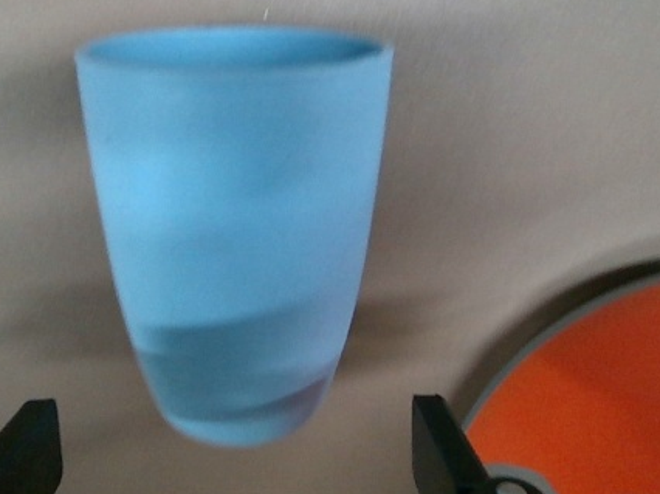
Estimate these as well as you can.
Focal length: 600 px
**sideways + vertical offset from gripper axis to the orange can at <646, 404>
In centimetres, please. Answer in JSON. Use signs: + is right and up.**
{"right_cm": 11.1, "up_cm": 0.2}

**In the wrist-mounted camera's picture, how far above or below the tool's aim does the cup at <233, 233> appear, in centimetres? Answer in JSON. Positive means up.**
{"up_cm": 5.0}

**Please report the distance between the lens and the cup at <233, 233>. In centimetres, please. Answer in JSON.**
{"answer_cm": 15.2}

